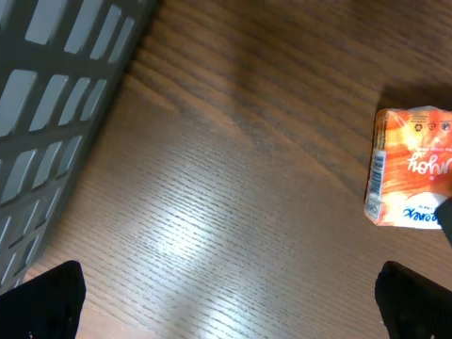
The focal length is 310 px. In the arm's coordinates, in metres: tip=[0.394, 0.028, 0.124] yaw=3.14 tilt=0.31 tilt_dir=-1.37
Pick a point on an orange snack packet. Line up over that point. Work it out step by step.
Orange snack packet: pixel (425, 136)
Where the gripper would land: (238, 188)
Gap right in the picture ~ 0.113 m
Gap up in the picture ~ 0.042 m
Picture right, in the arm's axes = (cos(yaw), sin(yaw)) = (cos(3.14), sin(3.14)) = (-1.000, 0.002)
Picture up, in the arm's axes = (-sin(yaw), cos(yaw)) = (-0.002, -1.000)
Move = gap right * picture right + gap up * picture up = 0.113 * (-1.000, 0.002) + 0.042 * (-0.002, -1.000) = (-0.113, -0.042) m
Goal = tip + move = (0.394, 0.028) + (-0.113, -0.042) = (0.281, -0.014) m
Length of the move = sqrt((-0.113)**2 + (-0.042)**2) = 0.121 m
Lined up before moving (within 0.02 m)? 0.121 >= 0.02, so no
